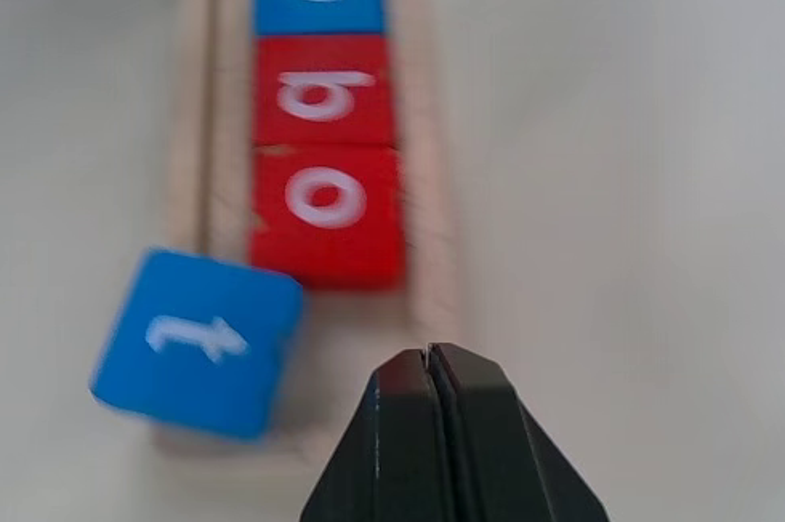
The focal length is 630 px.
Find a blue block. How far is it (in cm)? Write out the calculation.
Pixel: (193, 357)
Opposite edges: (119, 317), (283, 367)
Apparent size = sqrt((283 - 119)**2 + (367 - 317)**2) = 171 px
Physical size ~ 3.1 cm
Depth = focal length * physical size / apparent size = 630 * 3.1 / 171 = 11.4 cm
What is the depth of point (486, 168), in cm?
14.3
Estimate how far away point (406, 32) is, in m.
0.156
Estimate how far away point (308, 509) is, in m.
0.070
